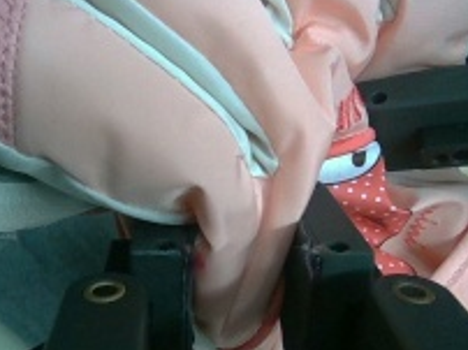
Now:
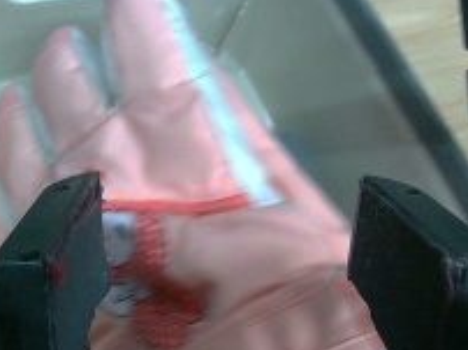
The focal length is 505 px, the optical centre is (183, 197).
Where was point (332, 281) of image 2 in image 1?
hidden
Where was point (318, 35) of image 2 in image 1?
hidden
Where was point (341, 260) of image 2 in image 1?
hidden
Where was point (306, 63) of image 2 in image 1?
hidden
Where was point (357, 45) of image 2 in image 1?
hidden
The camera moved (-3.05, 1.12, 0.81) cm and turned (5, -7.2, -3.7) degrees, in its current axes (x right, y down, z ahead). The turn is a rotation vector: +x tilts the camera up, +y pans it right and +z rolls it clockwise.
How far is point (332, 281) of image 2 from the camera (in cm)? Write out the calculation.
Match in image 1: hidden, so can't triangulate
Estimated depth ≈ 10.1 cm
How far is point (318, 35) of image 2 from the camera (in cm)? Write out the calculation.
Match in image 1: hidden, so can't triangulate
Estimated depth ≈ 23.7 cm
